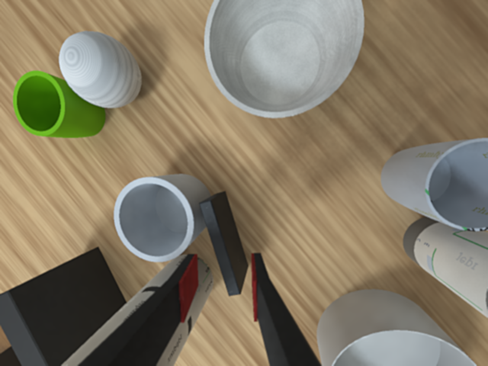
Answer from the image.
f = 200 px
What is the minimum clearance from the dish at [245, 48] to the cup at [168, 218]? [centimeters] 7.3 centimeters
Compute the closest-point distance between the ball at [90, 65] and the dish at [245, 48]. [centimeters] 6.9 centimeters
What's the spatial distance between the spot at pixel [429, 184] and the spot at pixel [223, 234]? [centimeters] 16.8 centimeters
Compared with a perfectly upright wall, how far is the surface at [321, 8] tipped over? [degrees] 24°
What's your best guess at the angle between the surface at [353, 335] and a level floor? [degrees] 90°
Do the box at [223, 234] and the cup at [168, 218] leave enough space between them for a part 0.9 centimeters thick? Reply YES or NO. NO
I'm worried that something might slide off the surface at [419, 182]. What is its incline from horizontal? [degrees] 90°
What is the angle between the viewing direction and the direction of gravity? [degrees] 12°
